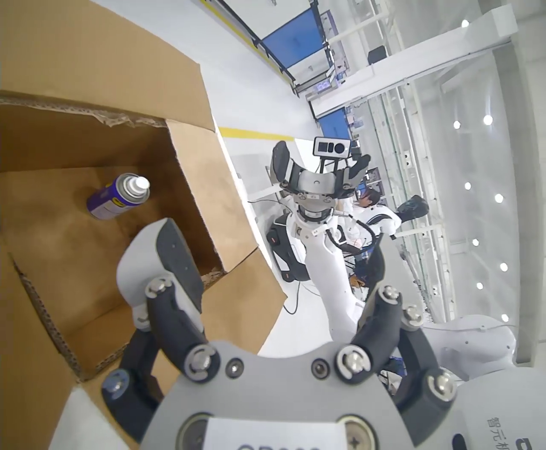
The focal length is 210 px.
Q: What is the depth value of the spot at <411, 324>, in centimeters? Return JSON.
A: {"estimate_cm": 7}
Q: In this image, which is closer: the box floor located at <59, 227> or the spot at <320, 110>? Return JSON.
A: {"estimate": "box floor located at <59, 227>"}
Q: How far is the spot at <447, 157> from where the picture was taken, in centimeters? Return JSON.
A: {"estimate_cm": 541}
Q: Give me the range from the camera to the spot at <320, 226>. Report lengths in centimeters. Return JSON.
A: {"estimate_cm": 38}
